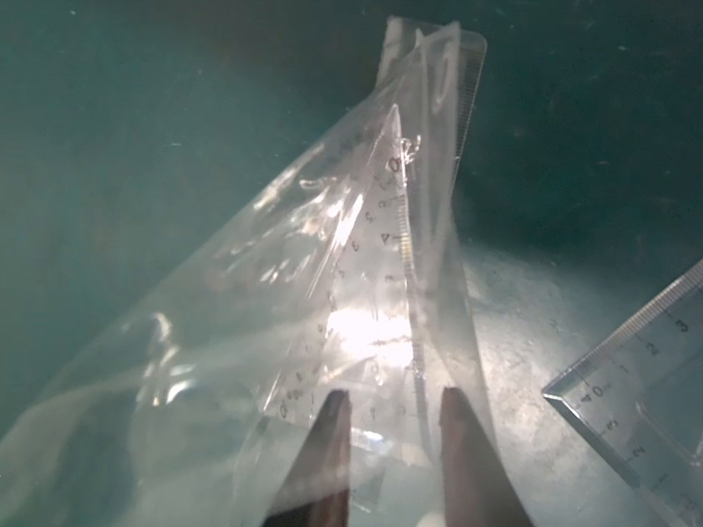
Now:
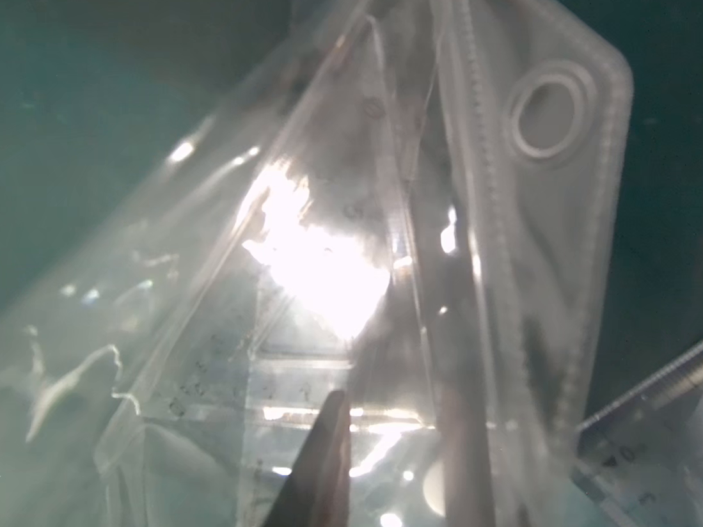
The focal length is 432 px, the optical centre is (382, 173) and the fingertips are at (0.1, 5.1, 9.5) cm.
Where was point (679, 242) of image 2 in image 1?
[624, 240]
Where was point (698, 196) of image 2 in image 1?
[634, 209]
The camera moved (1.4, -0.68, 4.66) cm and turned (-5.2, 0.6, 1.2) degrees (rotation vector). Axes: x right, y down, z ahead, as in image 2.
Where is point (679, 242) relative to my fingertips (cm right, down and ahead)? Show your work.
Same point in image 1: (624, 240)
Lens distortion: small
Corrected for the turn = (624, 240) rotated by (5.2, -0.6, -1.2) degrees = (617, 195)
Shift in x = 617 - 679 = -62 px
Pixels from centre = 617 - 382 = 235 px
Depth = (focal length * move right - pixels from centre * move ahead) / shift = (432 * 1.4 - 235 * 4.66) / (-62) = (604.8 - 1095.1) / (-62) = -490.3 / (-62) = 7.9 cm
Right of the camera = (x - centre x) * depth / focal length = (679 - 382) * 7.9 / 432 = 5.4 cm
Down from the camera = (y - centre y) * depth / focal length = (242 - 173) * 7.9 / 432 = 1.3 cm
From the fingertips = (right, down, depth) - fingertips = (5.4, 1.3, 7.9) - (0.1, 5.1, 9.5) = (5.3, -3.8, -1.6) cm
Between the fingers? no
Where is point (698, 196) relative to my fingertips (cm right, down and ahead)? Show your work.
Same point in image 1: (634, 209)
Lens distortion: small
Corrected for the turn = (634, 209) rotated by (5.2, -0.6, -1.2) degrees = (628, 164)
Shift in x = 628 - 698 = -70 px
Pixels from centre = 628 - 382 = 246 px
Depth = (focal length * move right - pixels from centre * move ahead) / shift = (432 * 1.4 - 246 * 4.66) / (-70) = (604.8 - 1146.36) / (-70) = -541.56 / (-70) = 7.7 cm
Right of the camera = (x - centre x) * depth / focal length = (698 - 382) * 7.7 / 432 = 5.6 cm
Down from the camera = (y - centre y) * depth / focal length = (196 - 173) * 7.7 / 432 = 0.4 cm
From the fingertips = (right, down, depth) - fingertips = (5.6, 0.4, 7.7) - (0.1, 5.1, 9.5) = (5.5, -4.7, -1.8) cm
Between the fingers? no
